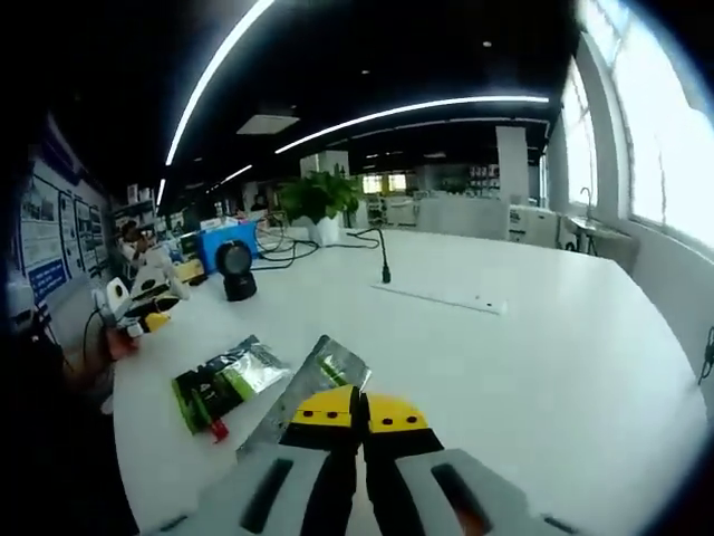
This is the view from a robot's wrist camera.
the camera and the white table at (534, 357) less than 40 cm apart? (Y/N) Y.
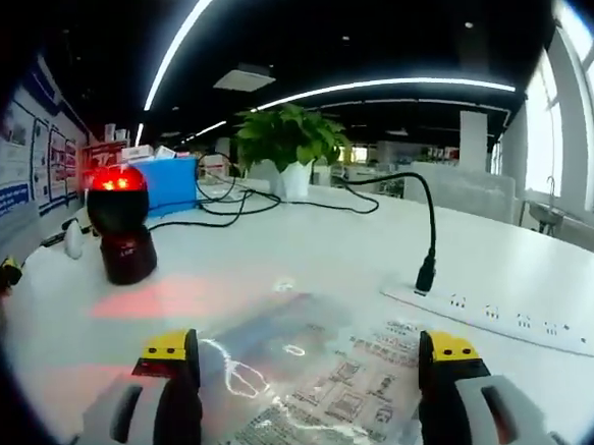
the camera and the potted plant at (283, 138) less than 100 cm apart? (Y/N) Y.
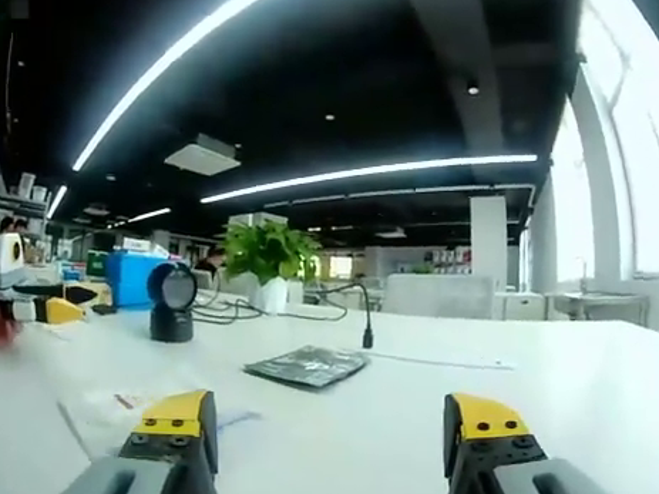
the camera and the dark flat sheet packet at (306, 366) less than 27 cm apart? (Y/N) N.
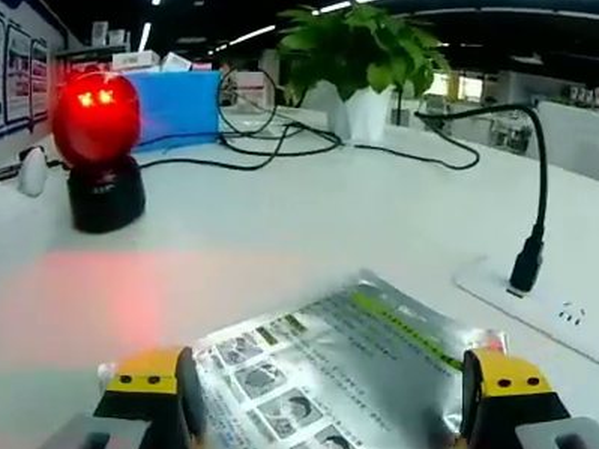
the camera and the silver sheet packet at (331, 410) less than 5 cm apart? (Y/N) N.
